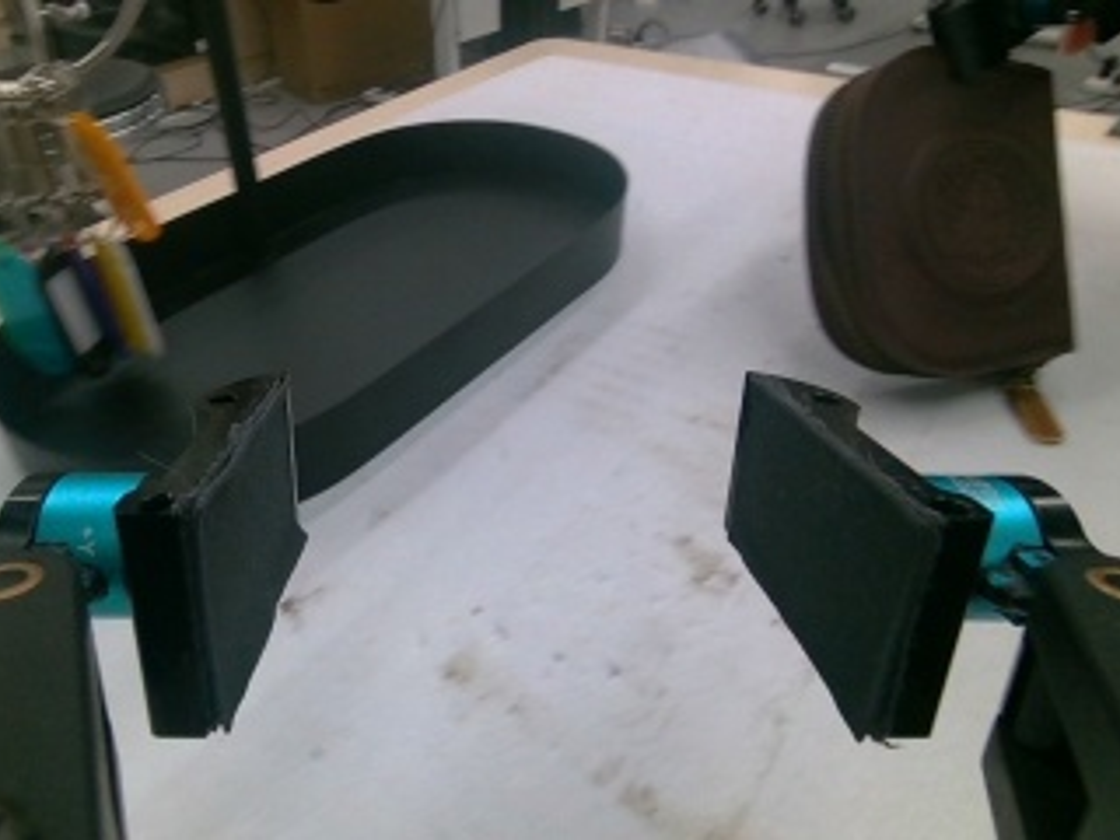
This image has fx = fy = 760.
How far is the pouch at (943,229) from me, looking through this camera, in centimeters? About 24 cm.
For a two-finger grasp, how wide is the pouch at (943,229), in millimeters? About 85 mm.
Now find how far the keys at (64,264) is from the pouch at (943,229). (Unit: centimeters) About 29 cm.
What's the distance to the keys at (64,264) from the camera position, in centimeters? About 26 cm.
